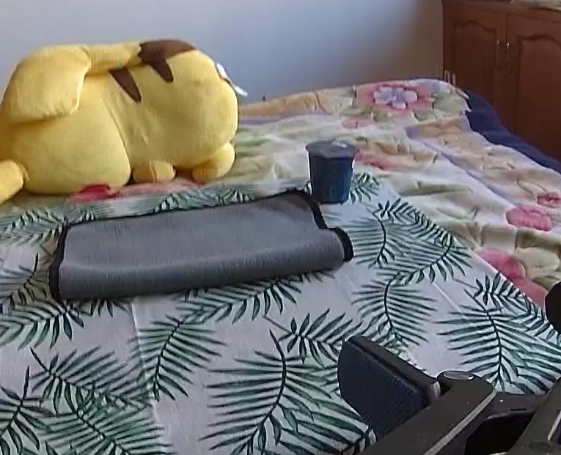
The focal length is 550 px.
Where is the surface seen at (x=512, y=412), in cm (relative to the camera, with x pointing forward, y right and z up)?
(9.3, 4.5, -3.4)

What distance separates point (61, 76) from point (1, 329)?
0.43 m

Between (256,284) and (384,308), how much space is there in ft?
0.40

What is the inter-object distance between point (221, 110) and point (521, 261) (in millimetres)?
480

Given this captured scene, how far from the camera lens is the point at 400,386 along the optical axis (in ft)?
0.36

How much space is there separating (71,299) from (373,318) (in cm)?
27.3

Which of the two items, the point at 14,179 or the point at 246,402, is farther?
the point at 14,179

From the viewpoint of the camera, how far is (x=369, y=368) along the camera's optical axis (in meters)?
0.12

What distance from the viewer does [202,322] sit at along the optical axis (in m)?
0.46

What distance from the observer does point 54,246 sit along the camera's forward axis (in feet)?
1.88

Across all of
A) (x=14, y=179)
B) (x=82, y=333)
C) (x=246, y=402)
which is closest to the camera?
(x=246, y=402)

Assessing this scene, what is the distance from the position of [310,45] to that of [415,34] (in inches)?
17.08

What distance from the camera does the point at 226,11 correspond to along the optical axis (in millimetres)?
1730

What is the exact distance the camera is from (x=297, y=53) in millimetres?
1862

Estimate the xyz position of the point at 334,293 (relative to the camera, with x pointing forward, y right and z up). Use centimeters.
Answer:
(50.2, 5.1, -6.0)

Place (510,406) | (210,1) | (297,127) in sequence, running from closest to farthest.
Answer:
(510,406) < (297,127) < (210,1)

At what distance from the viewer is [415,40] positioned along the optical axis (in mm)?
1967

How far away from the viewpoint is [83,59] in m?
0.74

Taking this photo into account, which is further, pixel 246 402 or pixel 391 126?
pixel 391 126

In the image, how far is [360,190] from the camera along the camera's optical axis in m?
0.74

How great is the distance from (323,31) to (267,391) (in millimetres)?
1692

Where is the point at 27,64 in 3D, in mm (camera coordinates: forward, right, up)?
(705, -359, 240)

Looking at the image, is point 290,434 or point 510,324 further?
point 510,324
